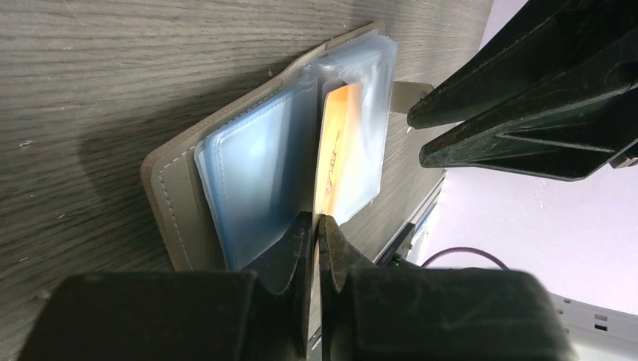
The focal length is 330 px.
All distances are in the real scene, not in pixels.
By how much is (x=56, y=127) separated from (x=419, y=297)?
0.081 m

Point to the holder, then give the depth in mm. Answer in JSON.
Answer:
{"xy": [174, 197], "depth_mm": 91}

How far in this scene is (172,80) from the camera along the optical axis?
3.54 inches

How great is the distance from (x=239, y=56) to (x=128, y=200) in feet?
0.185

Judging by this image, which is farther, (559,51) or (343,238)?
(559,51)

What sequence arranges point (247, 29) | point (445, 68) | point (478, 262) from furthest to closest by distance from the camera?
point (478, 262) → point (445, 68) → point (247, 29)

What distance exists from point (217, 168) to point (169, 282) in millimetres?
65

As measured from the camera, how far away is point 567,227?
54.8 centimetres

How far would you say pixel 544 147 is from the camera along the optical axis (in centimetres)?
15.8

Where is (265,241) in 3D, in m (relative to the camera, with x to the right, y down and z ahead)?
(-0.021, 0.023, 0.126)

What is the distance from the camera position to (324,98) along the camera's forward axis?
12.9 cm

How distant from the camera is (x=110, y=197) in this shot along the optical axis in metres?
0.085

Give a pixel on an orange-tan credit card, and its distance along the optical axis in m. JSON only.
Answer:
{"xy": [335, 161], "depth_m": 0.144}

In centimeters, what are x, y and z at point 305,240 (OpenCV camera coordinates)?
(-0.4, 2.0, 11.1)

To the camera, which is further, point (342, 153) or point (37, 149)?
point (342, 153)

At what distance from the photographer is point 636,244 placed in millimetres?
503

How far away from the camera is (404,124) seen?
0.974ft

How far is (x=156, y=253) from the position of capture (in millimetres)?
105

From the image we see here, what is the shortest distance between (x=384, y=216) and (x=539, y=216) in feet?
1.290
